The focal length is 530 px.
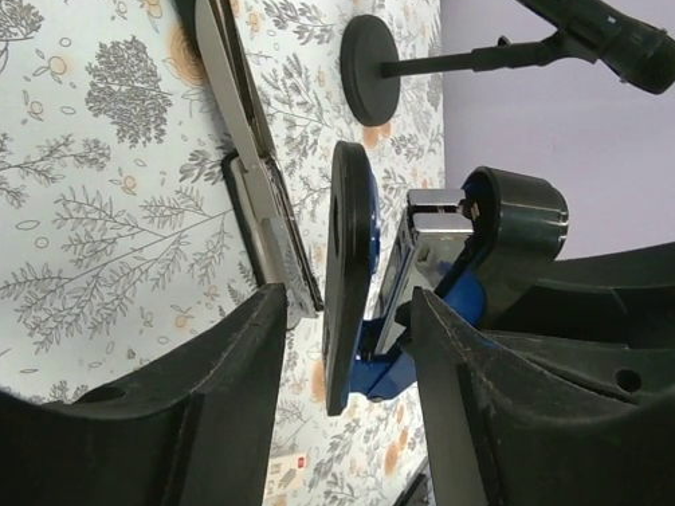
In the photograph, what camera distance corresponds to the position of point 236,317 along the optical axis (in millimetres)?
117

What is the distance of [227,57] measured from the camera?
0.336 metres

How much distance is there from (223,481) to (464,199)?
101 mm

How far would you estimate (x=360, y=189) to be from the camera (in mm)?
131

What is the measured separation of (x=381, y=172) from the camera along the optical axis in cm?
60.1

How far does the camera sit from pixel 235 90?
34.5 cm

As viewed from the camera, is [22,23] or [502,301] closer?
[502,301]

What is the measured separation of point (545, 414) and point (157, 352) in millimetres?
308

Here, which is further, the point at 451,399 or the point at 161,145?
the point at 161,145

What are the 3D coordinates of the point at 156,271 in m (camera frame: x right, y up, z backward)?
(-0.113, -0.012, -0.331)

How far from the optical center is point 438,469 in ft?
0.322

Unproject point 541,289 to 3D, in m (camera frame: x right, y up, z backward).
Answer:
(0.080, -0.014, -0.204)

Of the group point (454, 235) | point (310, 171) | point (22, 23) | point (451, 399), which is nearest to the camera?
point (451, 399)

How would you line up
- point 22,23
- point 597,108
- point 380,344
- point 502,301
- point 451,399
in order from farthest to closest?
point 597,108 > point 22,23 > point 380,344 > point 502,301 > point 451,399

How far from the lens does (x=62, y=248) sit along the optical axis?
27.7 cm

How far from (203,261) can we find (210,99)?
11.1 cm

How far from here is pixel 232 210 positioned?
38.9cm

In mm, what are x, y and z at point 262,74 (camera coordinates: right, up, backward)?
(-59, 140, -409)

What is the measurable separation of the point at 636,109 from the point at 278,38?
20.90 inches

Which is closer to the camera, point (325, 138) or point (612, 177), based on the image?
point (325, 138)

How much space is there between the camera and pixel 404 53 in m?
0.644

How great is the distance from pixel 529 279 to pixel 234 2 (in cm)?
32.2

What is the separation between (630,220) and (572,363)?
640 mm
